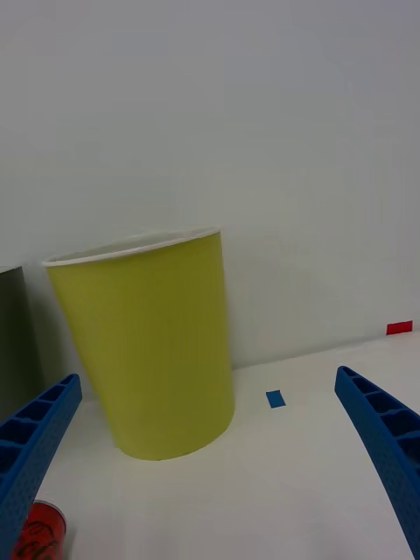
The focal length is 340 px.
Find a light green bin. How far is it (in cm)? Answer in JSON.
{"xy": [149, 349], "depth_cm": 33.8}
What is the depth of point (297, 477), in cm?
31.6
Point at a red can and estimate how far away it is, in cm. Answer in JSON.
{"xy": [39, 531], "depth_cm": 25.2}
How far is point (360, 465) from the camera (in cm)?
31.7
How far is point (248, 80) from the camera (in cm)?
44.8
